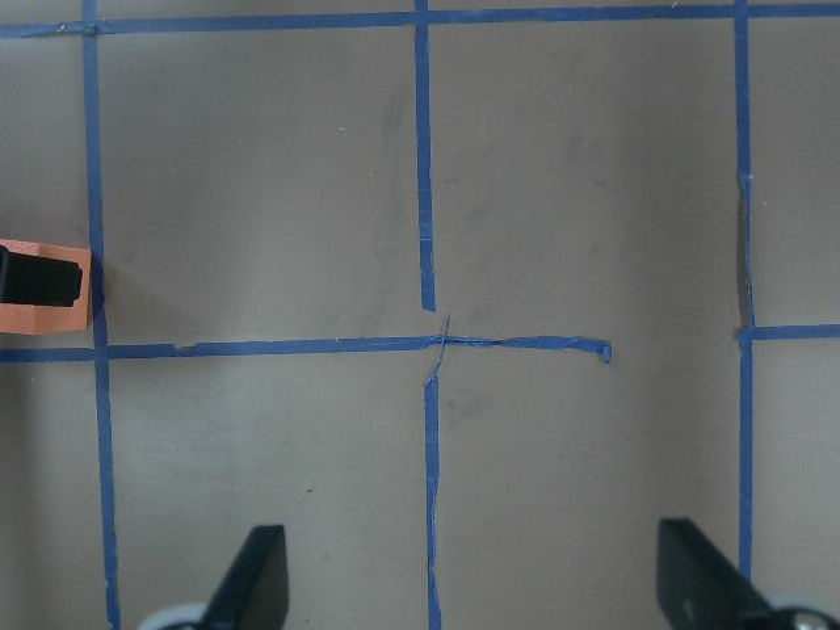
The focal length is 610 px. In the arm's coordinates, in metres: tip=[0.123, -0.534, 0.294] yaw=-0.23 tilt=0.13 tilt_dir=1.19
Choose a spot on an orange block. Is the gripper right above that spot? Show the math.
Orange block: at (19, 318)
Where the gripper would land: (435, 404)
Gap right in the image ≈ -0.262 m
Gap up in the image ≈ 0.067 m
Image right, in the arm's axes = (cos(yaw), sin(yaw)) = (cos(-0.23), sin(-0.23)) = (0.974, -0.228)
Image up, in the arm's axes = (-sin(yaw), cos(yaw)) = (0.228, 0.974)
Move = gap right × image right + gap up × image up = -0.262 × (0.974, -0.228) + 0.067 × (0.228, 0.974) = (-0.240, 0.125) m
Goal = tip + move = (0.123, -0.534) + (-0.240, 0.125) = (-0.117, -0.409) m
Length of the move = √((-0.240)² + 0.125²) = 0.271 m
Lined up (within 0.02 m)? 0.271 ≥ 0.02, so no
